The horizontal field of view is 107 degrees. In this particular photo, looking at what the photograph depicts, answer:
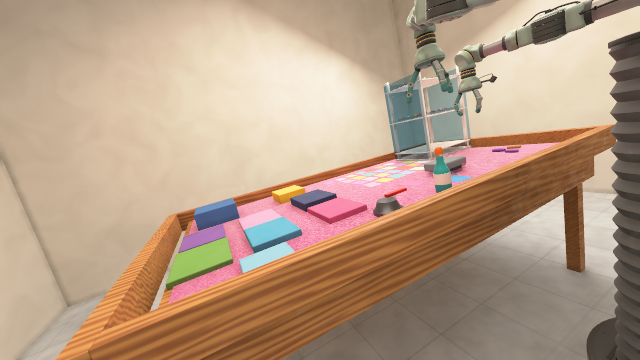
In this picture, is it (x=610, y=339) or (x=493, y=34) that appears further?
(x=493, y=34)

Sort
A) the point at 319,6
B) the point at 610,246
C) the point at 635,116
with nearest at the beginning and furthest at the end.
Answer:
1. the point at 635,116
2. the point at 610,246
3. the point at 319,6

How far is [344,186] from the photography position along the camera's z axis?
1.442 metres

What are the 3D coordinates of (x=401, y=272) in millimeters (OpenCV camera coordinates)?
(250, 284, 734)

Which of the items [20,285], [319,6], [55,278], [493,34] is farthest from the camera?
[319,6]

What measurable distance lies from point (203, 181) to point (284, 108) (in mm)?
1354

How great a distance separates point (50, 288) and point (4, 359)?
2.259 ft

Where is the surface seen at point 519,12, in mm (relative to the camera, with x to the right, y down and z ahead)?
(2035, -1709, 2436)

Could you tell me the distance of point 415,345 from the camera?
1.156 m

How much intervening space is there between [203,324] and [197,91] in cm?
283.4

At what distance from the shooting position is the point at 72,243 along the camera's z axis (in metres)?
2.337

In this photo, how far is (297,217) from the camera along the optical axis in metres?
1.038

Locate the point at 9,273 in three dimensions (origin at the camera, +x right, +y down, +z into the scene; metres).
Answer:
(-2.425, 0.730, 1.865)

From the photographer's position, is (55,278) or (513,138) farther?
(55,278)

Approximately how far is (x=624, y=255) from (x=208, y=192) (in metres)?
3.039

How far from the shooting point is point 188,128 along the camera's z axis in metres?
2.689

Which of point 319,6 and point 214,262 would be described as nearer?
point 214,262

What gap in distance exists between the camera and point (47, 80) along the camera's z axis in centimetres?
219.4

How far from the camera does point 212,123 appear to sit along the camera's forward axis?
2788mm

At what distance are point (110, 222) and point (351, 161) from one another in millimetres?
2960

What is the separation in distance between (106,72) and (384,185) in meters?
2.905

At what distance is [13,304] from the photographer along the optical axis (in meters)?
1.824

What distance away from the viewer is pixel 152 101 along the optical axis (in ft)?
8.316
